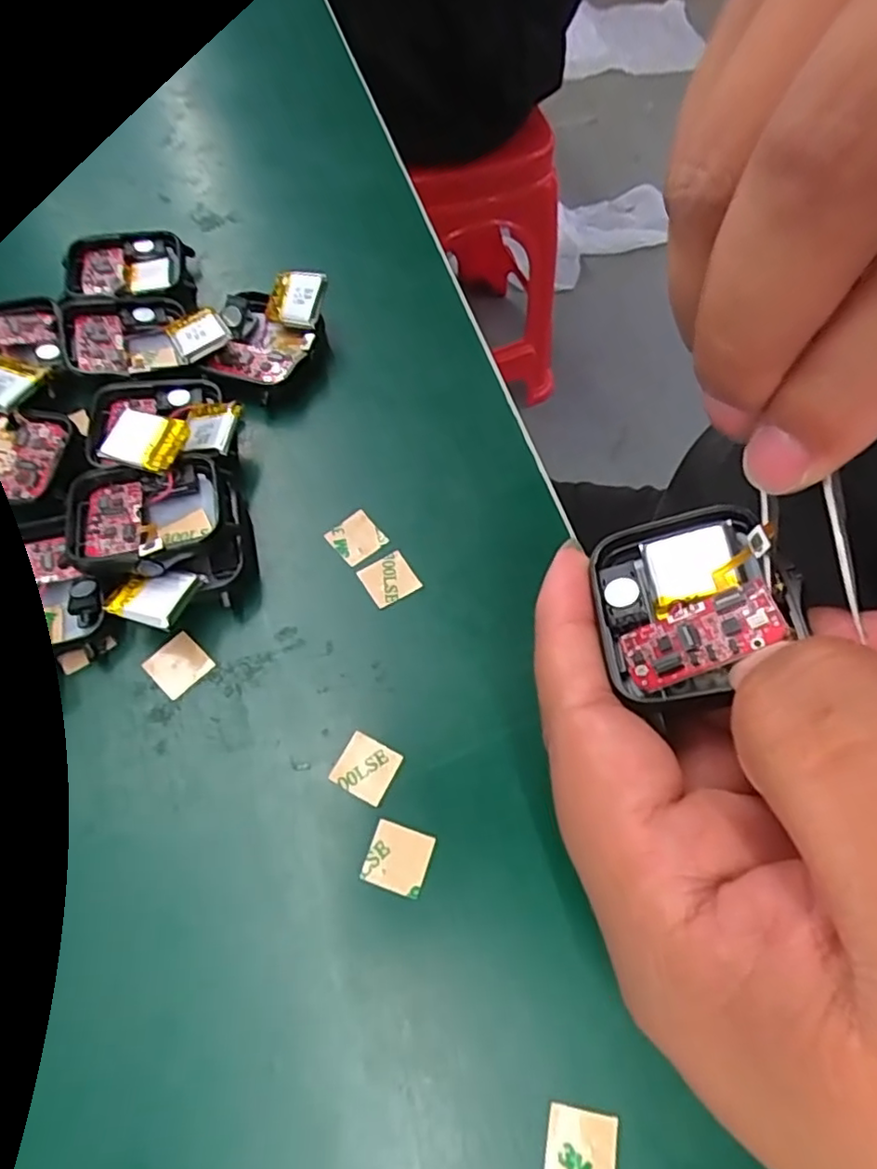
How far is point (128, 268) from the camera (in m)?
0.244
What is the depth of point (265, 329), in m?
0.221
